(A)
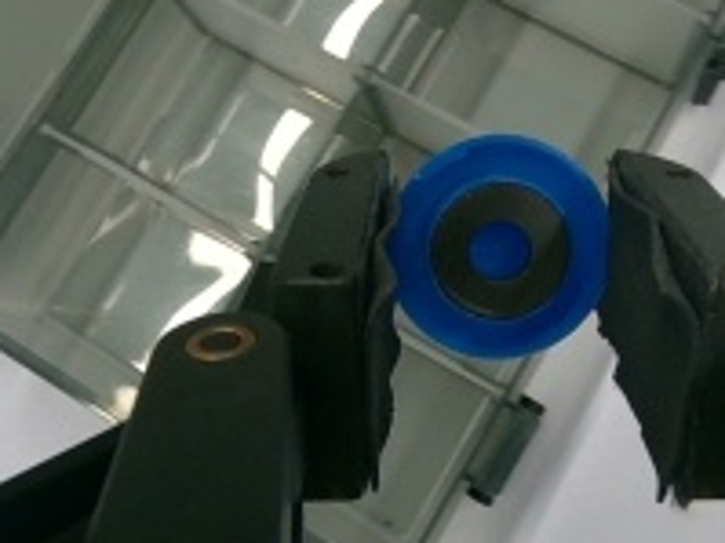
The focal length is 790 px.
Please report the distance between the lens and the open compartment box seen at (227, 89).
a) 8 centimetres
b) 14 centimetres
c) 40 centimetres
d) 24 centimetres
d
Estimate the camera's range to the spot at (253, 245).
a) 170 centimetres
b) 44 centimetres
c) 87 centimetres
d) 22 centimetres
d
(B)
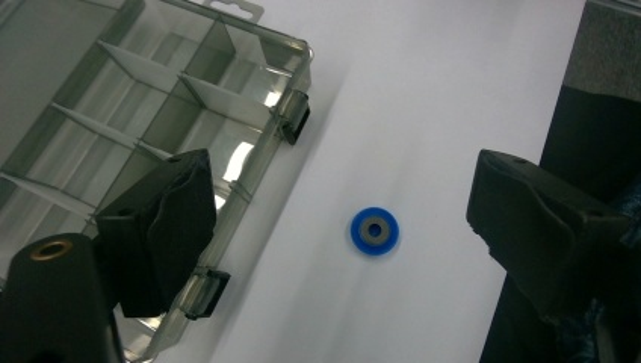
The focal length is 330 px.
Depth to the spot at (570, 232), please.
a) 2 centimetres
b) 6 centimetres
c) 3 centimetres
b
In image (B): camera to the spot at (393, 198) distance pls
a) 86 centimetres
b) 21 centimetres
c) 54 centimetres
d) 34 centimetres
b
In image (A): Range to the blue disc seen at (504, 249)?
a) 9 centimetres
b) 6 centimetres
a
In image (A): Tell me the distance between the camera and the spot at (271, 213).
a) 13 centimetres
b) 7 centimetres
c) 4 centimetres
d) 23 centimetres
d
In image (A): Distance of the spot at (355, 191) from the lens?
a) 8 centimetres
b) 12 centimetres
a
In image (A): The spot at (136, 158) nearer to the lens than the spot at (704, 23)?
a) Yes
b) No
b
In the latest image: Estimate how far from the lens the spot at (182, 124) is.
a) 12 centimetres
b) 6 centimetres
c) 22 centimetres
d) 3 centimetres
c
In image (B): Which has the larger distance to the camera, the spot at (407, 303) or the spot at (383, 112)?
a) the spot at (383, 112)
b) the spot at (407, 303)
a
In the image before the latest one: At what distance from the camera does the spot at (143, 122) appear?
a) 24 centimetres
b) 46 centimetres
a
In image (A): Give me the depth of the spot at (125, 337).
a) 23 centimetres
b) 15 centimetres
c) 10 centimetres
a
